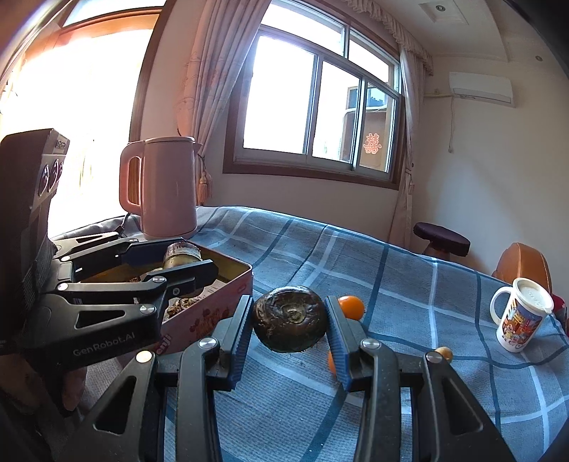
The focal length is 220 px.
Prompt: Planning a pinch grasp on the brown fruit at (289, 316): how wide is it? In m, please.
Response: 0.036 metres

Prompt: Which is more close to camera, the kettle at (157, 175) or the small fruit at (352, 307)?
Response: the small fruit

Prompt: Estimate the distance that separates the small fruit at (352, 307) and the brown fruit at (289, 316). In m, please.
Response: 0.182 metres

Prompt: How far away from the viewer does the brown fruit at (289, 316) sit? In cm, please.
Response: 9.9 centimetres

